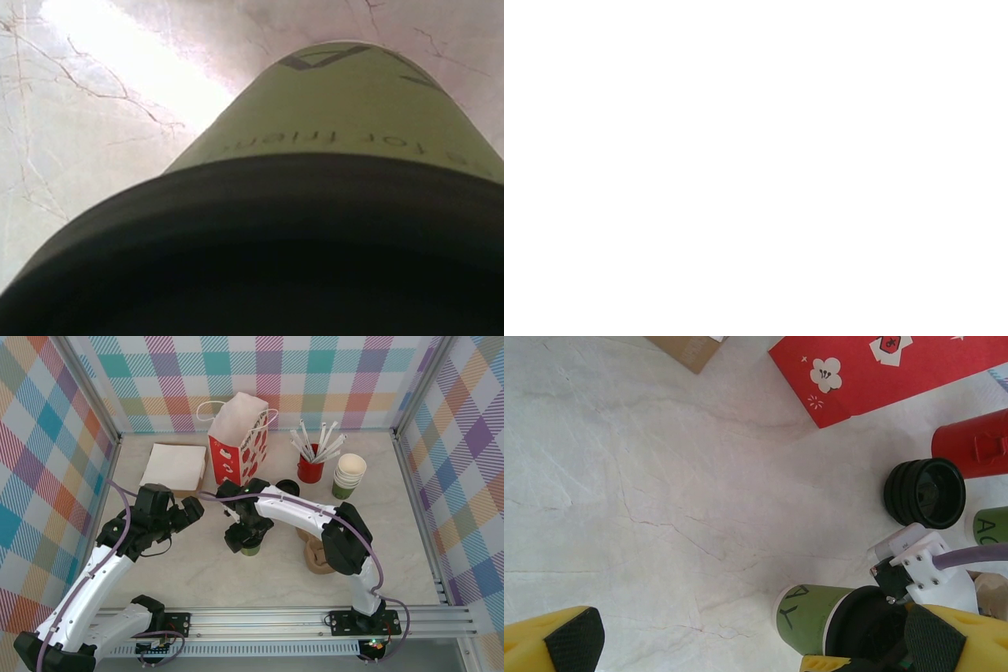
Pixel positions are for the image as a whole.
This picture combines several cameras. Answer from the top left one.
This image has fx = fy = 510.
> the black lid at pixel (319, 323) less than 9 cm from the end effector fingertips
Yes
